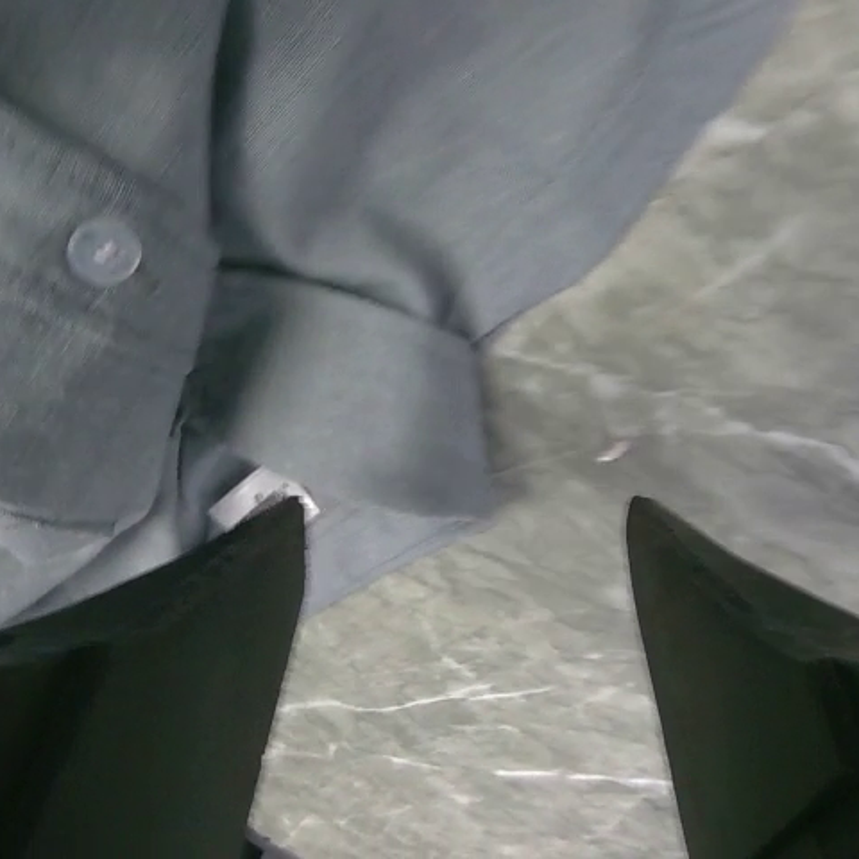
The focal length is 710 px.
Would the test x < width / 2 evaluate to true for the white label at (263, 487)? Return JSON.
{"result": "yes"}

With col = int(2 * x / width), which index would the small pale button at (92, 263) get, column 1 or column 0? Return JSON.
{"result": "column 0"}

If this photo were printed across a two-page spread, which page would the garment at (244, 224) be on, left or right? Return JSON.
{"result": "left"}

